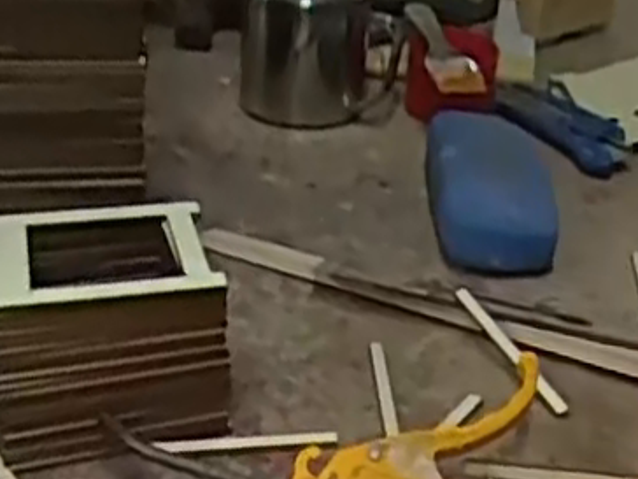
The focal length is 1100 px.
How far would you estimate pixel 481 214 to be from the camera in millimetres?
583

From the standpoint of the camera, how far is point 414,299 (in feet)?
1.809

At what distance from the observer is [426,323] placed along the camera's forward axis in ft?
1.807

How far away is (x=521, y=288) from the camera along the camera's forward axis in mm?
588

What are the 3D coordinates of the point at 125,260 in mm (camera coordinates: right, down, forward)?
(-85, 9, 480)

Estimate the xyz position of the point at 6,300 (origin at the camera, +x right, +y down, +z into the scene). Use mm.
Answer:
(-115, 23, 404)

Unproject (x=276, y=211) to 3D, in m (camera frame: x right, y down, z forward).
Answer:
(-0.026, -0.017, 0.662)

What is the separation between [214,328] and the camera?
436 mm

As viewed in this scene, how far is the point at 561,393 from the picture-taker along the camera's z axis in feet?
1.634

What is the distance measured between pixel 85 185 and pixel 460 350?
0.207 m

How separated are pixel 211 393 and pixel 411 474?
0.293ft

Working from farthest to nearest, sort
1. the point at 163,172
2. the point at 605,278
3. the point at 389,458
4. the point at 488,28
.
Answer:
the point at 488,28, the point at 163,172, the point at 605,278, the point at 389,458

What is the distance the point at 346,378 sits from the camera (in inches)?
20.10

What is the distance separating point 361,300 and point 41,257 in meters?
0.169

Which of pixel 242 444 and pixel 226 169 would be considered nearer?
pixel 242 444

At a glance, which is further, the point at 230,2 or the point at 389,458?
the point at 230,2

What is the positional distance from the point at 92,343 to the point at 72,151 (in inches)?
6.14

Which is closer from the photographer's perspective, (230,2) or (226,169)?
(226,169)

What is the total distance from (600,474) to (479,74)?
368 mm

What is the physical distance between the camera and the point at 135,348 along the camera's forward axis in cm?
43.1

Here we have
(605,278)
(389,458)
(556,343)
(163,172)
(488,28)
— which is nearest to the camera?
(389,458)

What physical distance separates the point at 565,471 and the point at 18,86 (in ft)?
1.006

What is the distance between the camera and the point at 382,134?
76.6 cm
